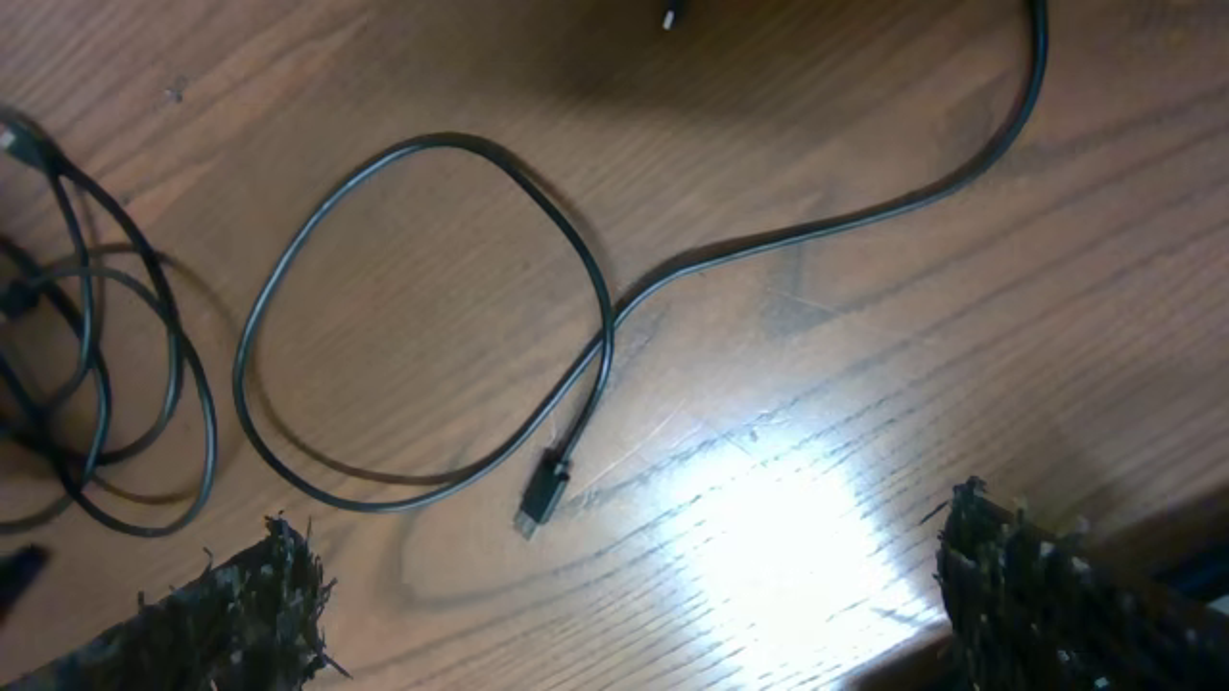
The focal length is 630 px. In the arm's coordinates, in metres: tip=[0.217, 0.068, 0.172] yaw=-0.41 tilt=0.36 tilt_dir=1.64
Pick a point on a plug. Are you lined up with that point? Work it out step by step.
Plug: pixel (548, 482)
Where the gripper would land: (681, 379)
Error right in the image ≈ -0.059 m
Error up in the image ≈ -0.049 m
Image right, in the arm's axes = (cos(yaw), sin(yaw)) = (cos(-0.41), sin(-0.41)) = (0.917, -0.399)
Image up, in the arm's axes = (-sin(yaw), cos(yaw)) = (0.399, 0.917)
Move = error right * image right + error up * image up = -0.059 * (0.917, -0.399) + (-0.049) * (0.399, 0.917) = (-0.074, -0.021) m
Goal = tip + move = (0.217, 0.068) + (-0.074, -0.021) = (0.143, 0.047) m
Length of the move = sqrt((-0.074)^2 + (-0.021)^2) = 0.077 m
Lined up (within 0.02 m)? 0.077 >= 0.02, so no
